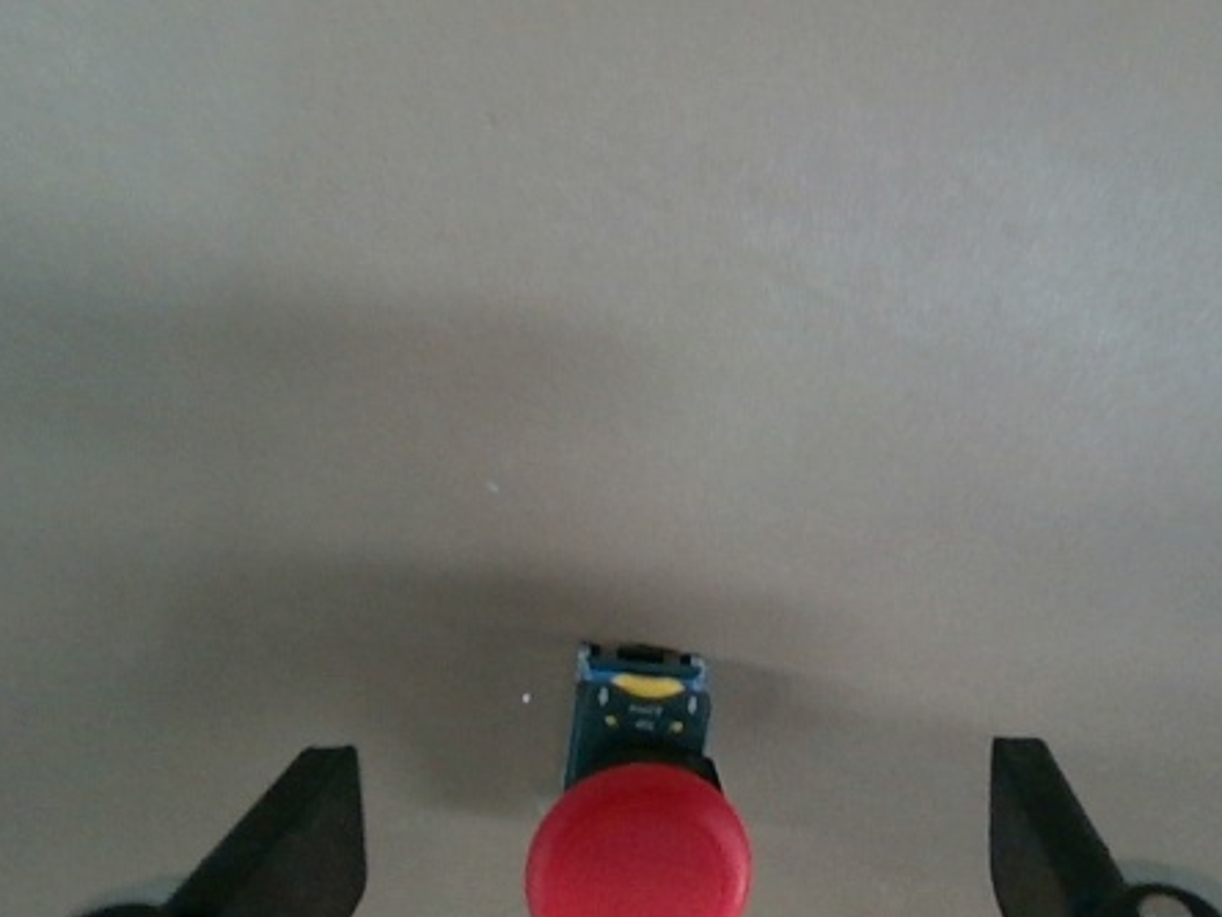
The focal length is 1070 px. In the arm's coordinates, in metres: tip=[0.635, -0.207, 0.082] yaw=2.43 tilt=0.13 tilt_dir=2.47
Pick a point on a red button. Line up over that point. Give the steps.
Red button: at (639, 871)
Where the gripper would land: (657, 598)
Offset right in the picture ≈ -0.007 m
Offset up in the picture ≈ -0.023 m
Picture right, in the arm's axes = (cos(yaw), sin(yaw)) = (cos(2.43), sin(2.43)) = (-0.757, 0.653)
Picture up, in the arm's axes = (-sin(yaw), cos(yaw)) = (-0.653, -0.757)
Move = offset right × picture right + offset up × picture up = -0.007 × (-0.757, 0.653) + (-0.023) × (-0.653, -0.757) = (0.020, 0.013) m
Target = tip + move = (0.635, -0.207) + (0.020, 0.013) = (0.655, -0.194) m
Length of the move = √(0.020² + 0.013²) = 0.024 m
Lined up already (within 0.02 m)? 0.024 ≥ 0.02, so no
